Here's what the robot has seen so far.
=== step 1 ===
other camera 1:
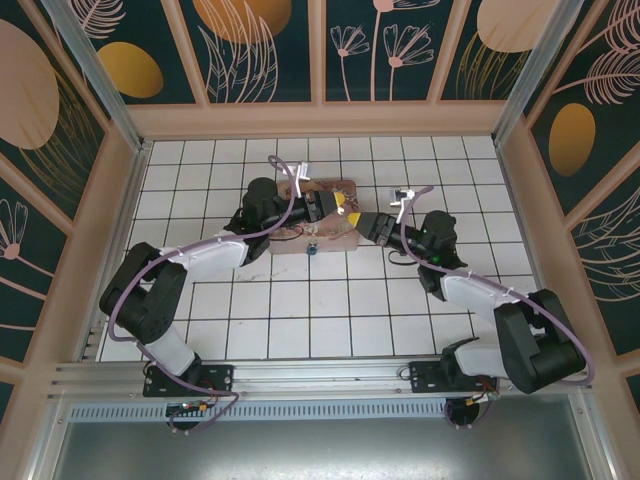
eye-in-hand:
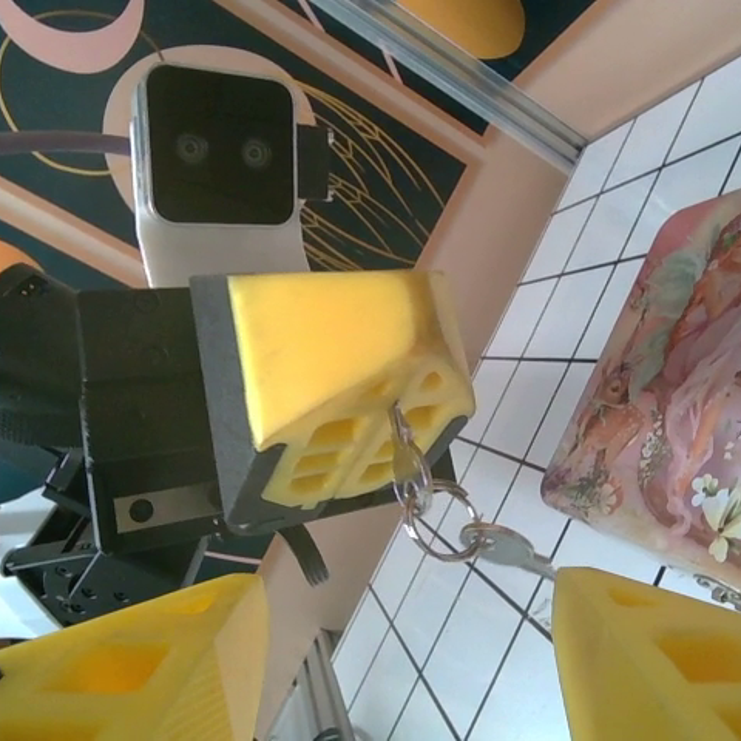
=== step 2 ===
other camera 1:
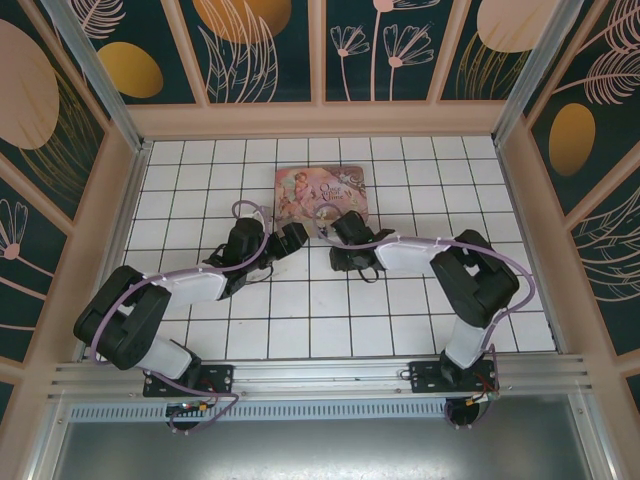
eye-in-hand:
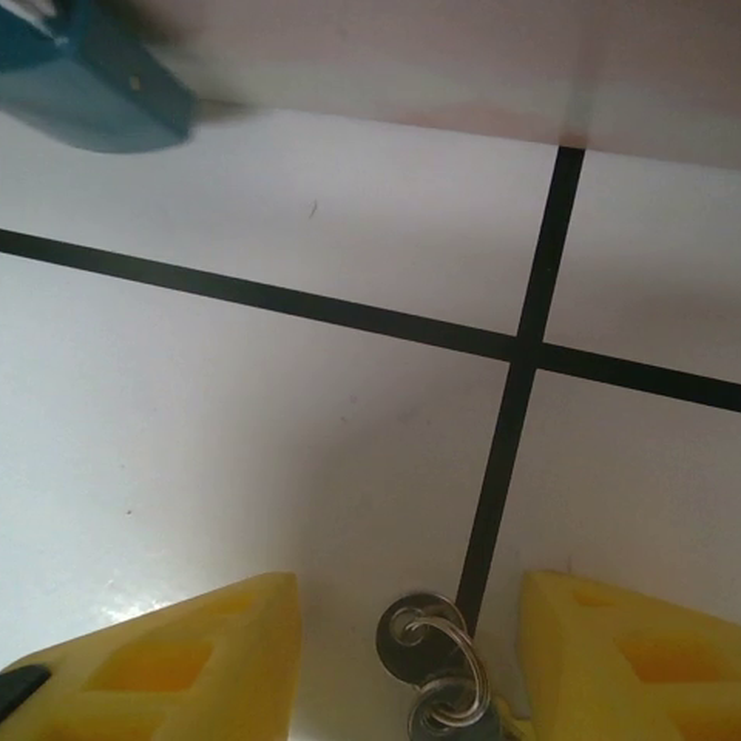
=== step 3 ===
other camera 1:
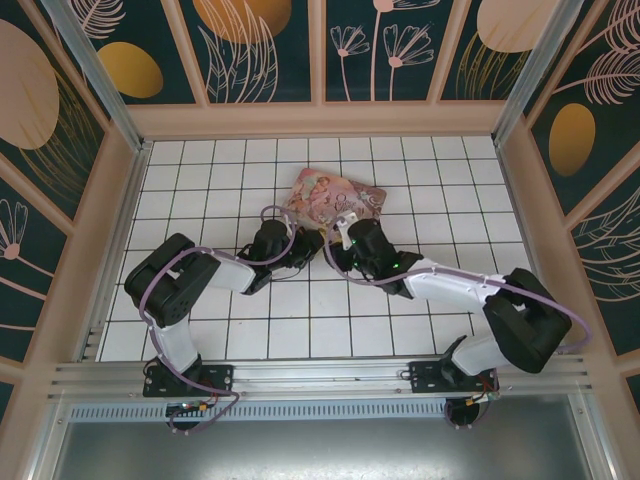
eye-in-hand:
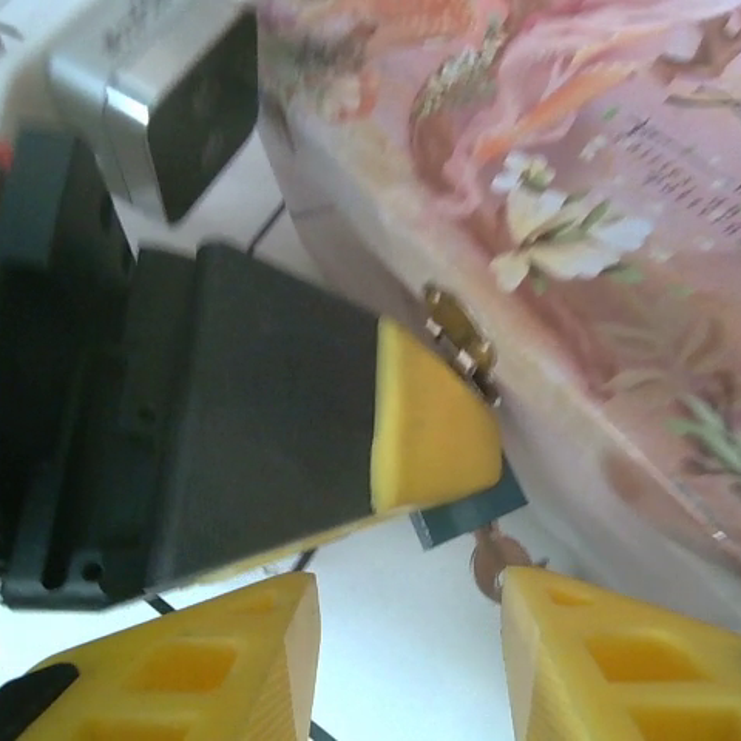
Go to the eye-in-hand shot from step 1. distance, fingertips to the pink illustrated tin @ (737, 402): 193 mm
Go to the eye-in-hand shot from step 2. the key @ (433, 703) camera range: 94 mm
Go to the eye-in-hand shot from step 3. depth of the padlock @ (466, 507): 124 mm
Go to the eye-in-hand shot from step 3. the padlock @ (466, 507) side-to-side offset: 12 mm to the right
